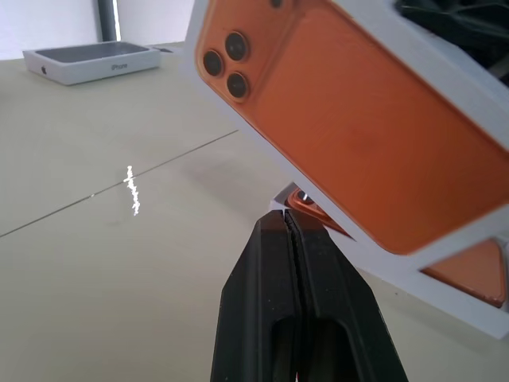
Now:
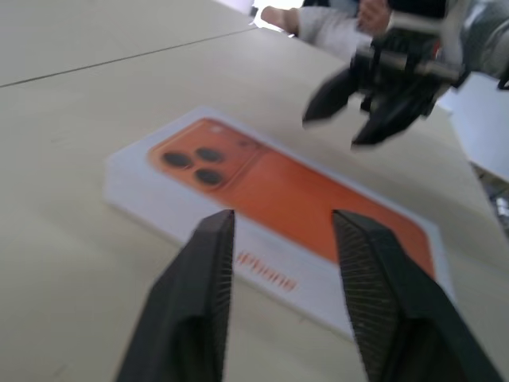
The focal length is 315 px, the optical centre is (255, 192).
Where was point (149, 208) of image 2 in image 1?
hidden
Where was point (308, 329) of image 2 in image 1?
[393, 294]
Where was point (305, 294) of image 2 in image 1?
[390, 272]
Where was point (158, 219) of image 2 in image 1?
hidden
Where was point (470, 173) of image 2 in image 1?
out of view
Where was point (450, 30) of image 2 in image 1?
out of view
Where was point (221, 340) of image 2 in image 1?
on the gripper
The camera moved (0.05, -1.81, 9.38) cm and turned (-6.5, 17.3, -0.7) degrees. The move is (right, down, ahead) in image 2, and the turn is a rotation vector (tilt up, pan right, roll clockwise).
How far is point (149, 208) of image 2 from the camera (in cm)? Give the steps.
Match in image 1: hidden, so can't triangulate
Depth by eye ≈ 15.9 cm
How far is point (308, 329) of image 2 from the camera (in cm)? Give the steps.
Match in image 1: (393, 294)
Lens distortion: small
Corrected for the turn = (393, 294) rotated by (6.5, -17.3, 0.7) degrees = (287, 250)
Shift in y = 250 − 329 = -79 px
Pixels from centre = 250 − 192 = 58 px
Depth = (focal length × move down − pixels from centre × move ahead) / shift = (315 × (-1.81) − 58 × 9.38) / (-79) = (-570.15 − 544.04) / (-79) = -1114.19 / (-79) = 14.1 cm
